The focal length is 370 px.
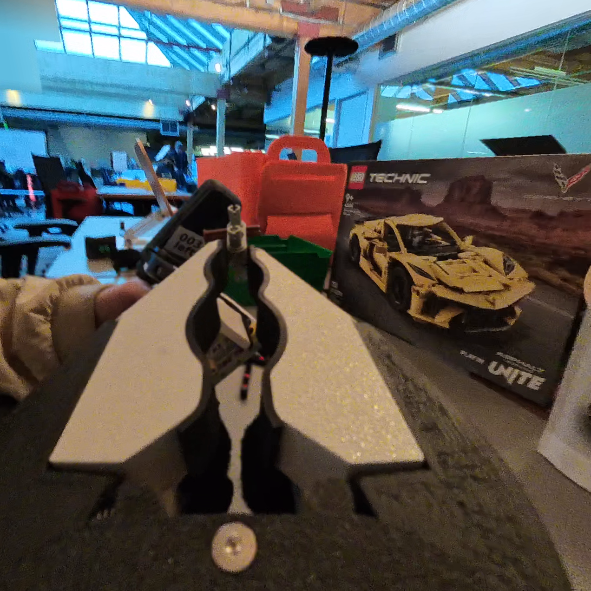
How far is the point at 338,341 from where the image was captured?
3.61 inches

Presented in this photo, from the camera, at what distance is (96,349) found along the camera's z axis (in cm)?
8.2

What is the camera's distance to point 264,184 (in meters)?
0.837

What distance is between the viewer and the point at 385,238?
61.8 centimetres

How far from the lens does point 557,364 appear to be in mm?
436

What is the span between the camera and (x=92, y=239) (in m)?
0.900

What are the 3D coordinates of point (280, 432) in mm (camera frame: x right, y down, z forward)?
(-3, 26, 70)

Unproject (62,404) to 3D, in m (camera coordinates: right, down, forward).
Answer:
(-0.046, 0.022, 0.068)

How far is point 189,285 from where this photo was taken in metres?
0.106

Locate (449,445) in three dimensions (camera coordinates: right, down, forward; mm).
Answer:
(26, 26, 72)

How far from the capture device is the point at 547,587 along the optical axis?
5.5 cm

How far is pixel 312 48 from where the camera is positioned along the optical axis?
289.2 centimetres
